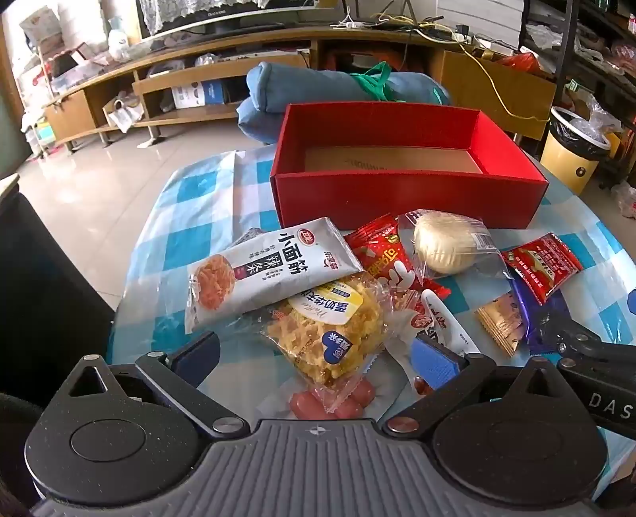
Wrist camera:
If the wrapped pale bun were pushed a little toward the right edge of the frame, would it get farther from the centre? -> Yes.
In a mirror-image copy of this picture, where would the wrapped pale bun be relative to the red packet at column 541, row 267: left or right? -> Right.
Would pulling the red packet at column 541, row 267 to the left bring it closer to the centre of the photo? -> Yes.
